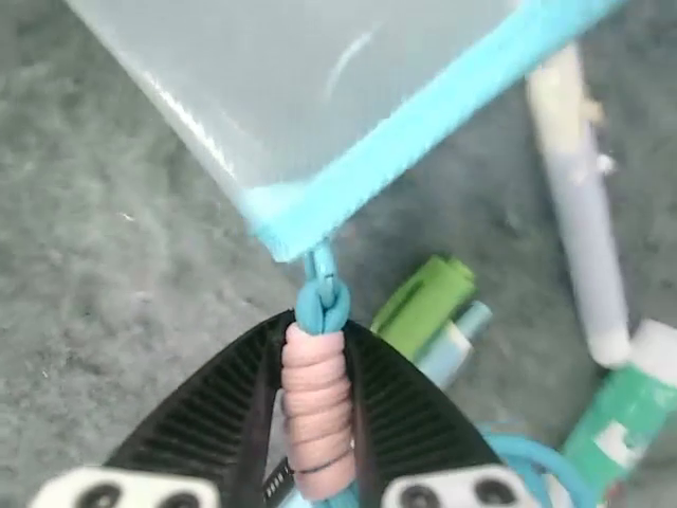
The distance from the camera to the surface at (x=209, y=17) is 11.8 cm.
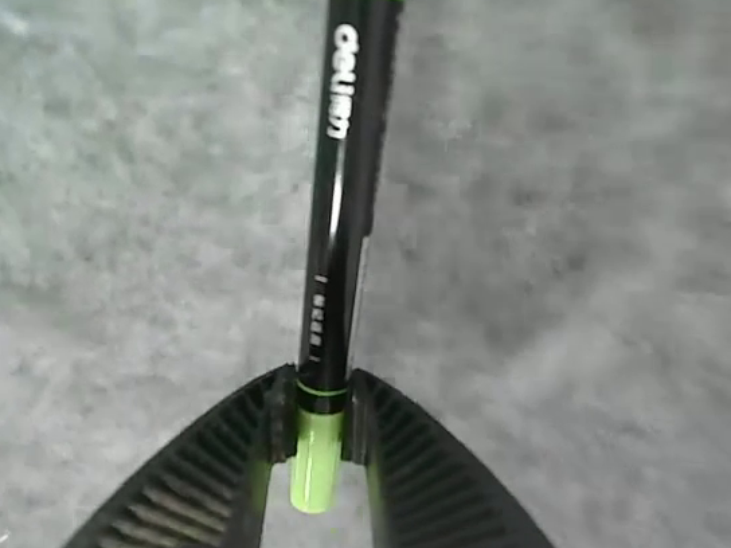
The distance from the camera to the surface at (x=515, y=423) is 14.1 cm.
